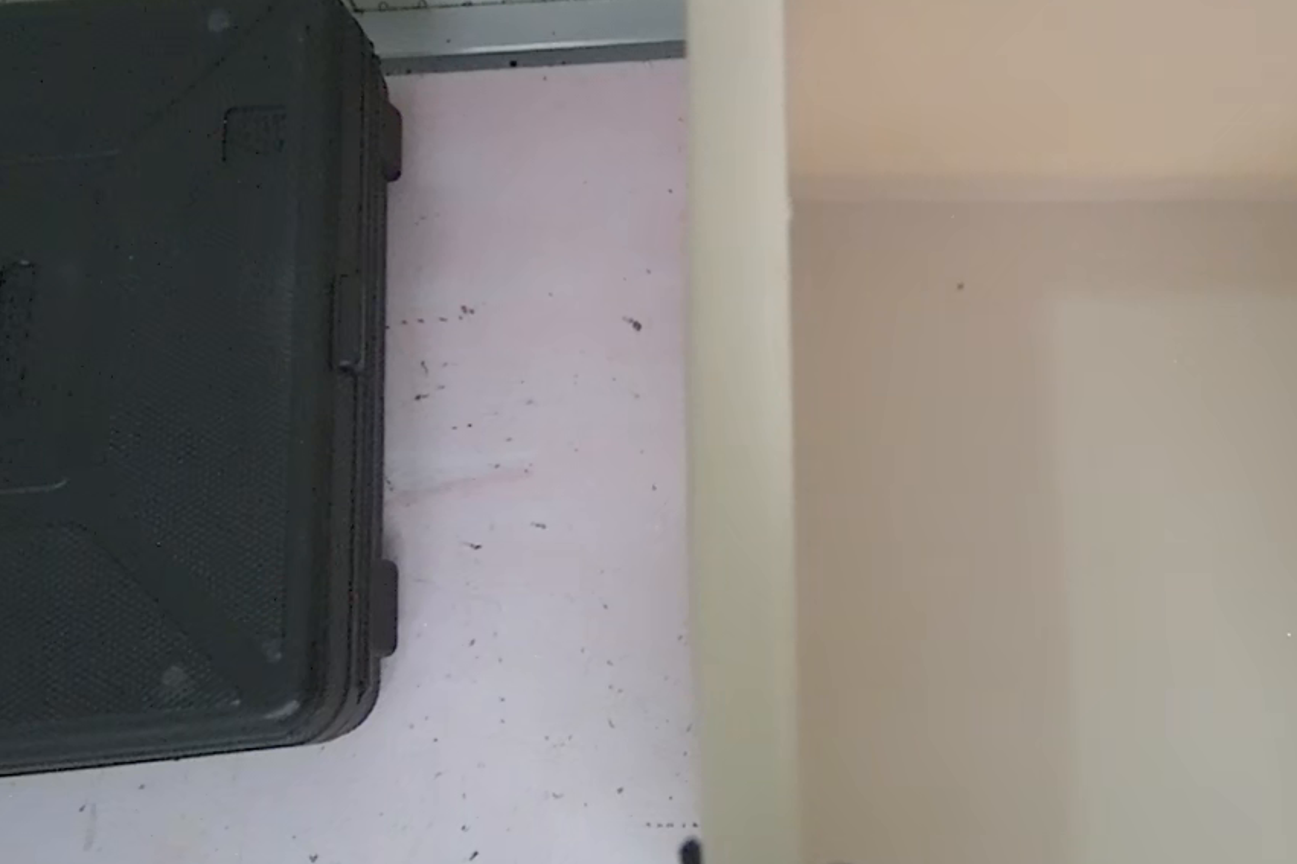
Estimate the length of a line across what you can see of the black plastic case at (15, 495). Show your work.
Actual size ≈ 22.5 cm
Endpoints: (13, 773), (21, 5)
Size in the image = √((21 − 13)² + (773 − 5)²) = 768 px
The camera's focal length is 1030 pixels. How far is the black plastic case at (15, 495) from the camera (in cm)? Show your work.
Depth = focal length × actual size ÷ size in the image = 1030 × 22.5 ÷ 768 = 30.2 cm
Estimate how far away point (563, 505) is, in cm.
36.1
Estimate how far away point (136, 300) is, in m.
0.31
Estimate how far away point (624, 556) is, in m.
0.36
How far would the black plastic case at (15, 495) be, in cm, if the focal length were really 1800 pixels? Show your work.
Depth = focal length × actual size ÷ size in the image = 1800 × 22.5 ÷ 768 = 52.7 cm
